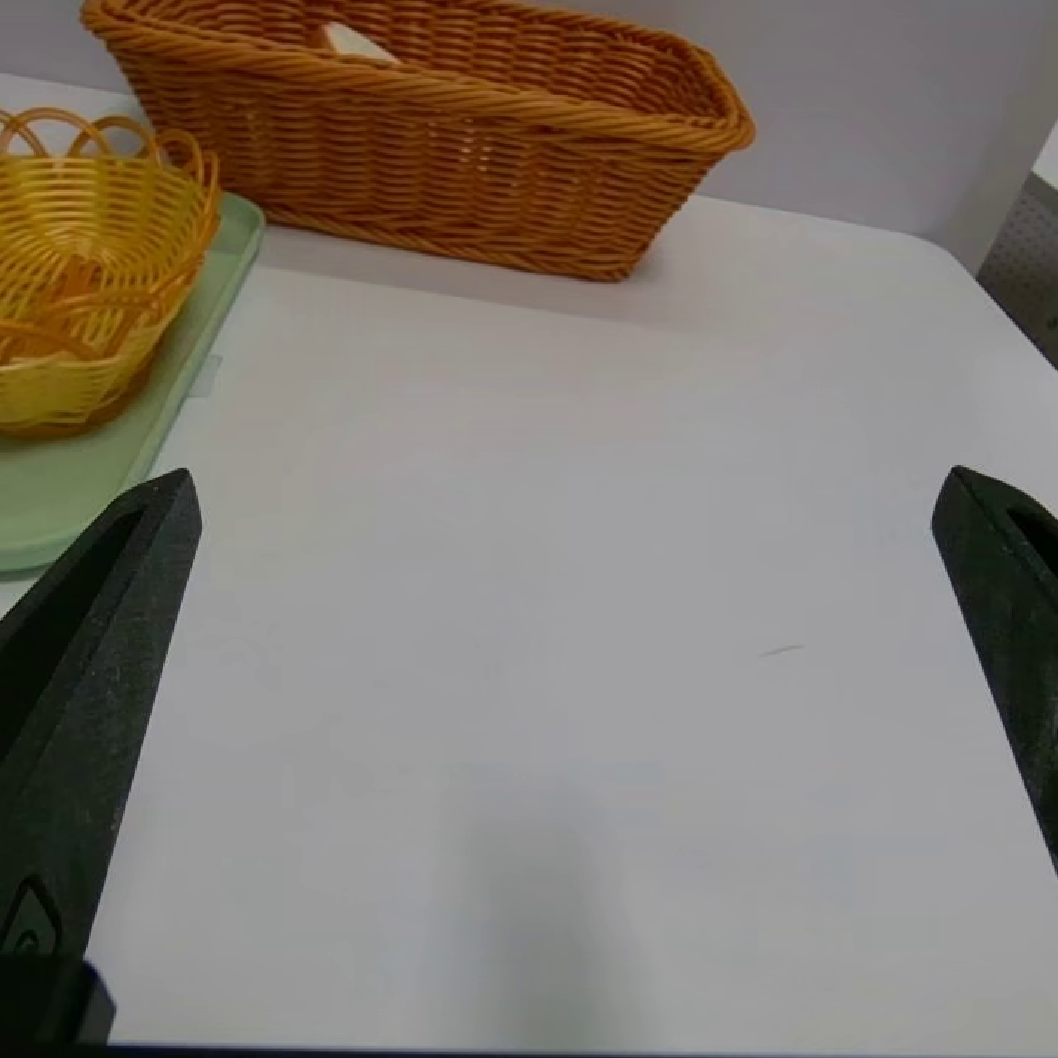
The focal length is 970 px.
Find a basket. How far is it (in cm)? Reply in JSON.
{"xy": [508, 150], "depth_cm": 41.1}
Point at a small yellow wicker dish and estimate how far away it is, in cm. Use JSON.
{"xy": [6, 265], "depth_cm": 35.1}
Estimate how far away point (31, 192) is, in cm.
37.3
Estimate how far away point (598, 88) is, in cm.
54.4
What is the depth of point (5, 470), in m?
0.29
